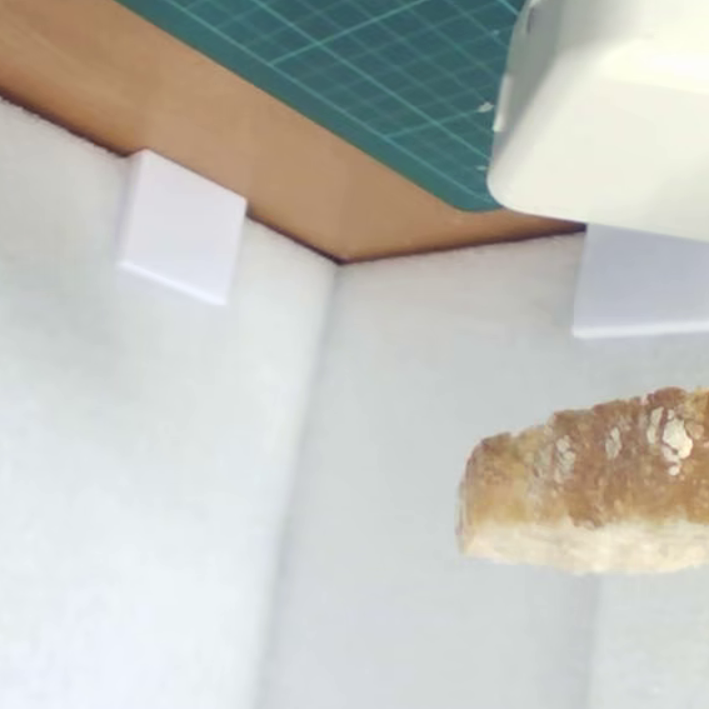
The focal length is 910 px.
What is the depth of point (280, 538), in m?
0.632
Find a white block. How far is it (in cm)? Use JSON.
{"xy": [184, 211], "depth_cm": 58.3}
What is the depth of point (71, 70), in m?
0.485
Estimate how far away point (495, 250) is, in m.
0.560
